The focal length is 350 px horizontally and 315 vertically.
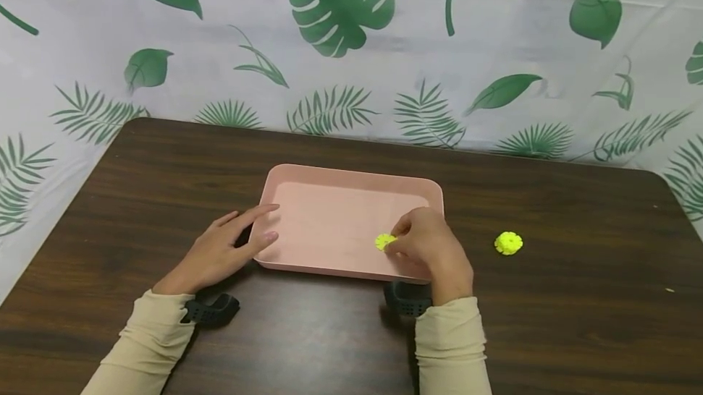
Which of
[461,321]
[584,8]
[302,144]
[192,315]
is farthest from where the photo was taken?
[302,144]

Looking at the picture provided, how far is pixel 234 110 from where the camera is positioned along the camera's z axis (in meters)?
0.628

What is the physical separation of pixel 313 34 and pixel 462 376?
528 mm

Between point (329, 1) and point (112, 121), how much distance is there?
1.428ft

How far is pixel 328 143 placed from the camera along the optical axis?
676mm

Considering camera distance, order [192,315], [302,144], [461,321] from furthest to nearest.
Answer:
[302,144] → [192,315] → [461,321]

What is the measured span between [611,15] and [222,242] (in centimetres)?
64.1

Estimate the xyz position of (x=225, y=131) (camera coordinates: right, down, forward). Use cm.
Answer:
(-24.1, -14.0, 65.9)

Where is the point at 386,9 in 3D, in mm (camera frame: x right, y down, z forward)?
(48, -291, 496)

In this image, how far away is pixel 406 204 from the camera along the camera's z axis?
0.581 metres

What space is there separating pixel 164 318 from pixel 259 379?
13.5 cm

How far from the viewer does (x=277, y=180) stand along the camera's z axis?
57.3 cm

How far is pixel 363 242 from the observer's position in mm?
520

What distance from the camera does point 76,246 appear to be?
0.474 metres

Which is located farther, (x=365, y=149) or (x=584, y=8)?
(x=365, y=149)

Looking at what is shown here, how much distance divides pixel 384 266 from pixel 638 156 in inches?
23.74

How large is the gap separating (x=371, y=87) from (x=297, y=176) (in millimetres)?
209

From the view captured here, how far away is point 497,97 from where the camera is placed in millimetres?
614

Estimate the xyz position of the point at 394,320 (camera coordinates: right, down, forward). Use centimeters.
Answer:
(5.6, 18.0, 45.1)

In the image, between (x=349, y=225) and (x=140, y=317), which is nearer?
(x=140, y=317)

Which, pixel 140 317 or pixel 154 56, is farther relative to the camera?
pixel 154 56

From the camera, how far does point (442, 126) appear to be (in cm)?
65.7

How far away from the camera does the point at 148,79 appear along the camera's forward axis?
0.579 meters
